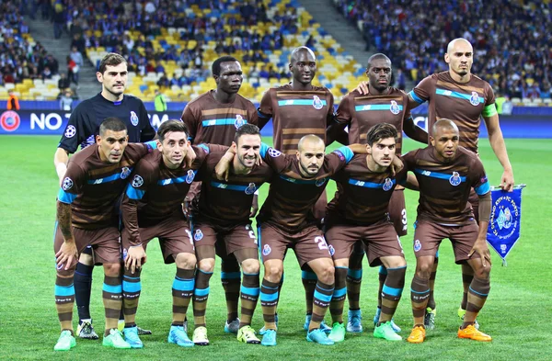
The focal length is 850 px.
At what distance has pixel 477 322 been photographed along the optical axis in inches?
299

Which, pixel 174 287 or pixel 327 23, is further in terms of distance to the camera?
pixel 327 23

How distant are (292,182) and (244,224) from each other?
584 mm

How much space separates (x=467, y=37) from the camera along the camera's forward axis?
37.8 metres

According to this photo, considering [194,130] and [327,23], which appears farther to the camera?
[327,23]

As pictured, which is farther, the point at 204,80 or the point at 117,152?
the point at 204,80

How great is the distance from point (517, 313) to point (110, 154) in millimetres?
4068

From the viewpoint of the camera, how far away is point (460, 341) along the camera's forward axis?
22.8 feet

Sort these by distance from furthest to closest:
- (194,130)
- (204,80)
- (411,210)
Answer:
1. (204,80)
2. (411,210)
3. (194,130)

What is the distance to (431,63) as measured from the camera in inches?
1438

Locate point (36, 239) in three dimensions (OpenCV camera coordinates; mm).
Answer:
(-3297, 810, 11656)

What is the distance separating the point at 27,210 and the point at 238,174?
7.98 m

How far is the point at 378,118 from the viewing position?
771cm

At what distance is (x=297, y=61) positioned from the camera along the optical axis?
7.70m

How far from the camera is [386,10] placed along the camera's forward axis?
128 feet

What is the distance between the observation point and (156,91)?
3073 cm

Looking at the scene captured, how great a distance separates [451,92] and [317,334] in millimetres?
2625

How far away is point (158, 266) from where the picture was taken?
10.2 m

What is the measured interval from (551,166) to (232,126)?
601 inches

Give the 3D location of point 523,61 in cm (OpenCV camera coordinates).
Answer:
(1091, -526, 3728)

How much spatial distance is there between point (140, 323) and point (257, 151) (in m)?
1.97

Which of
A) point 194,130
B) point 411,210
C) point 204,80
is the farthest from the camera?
point 204,80

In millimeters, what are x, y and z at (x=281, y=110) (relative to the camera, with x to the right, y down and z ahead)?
(55, -643, 7793)
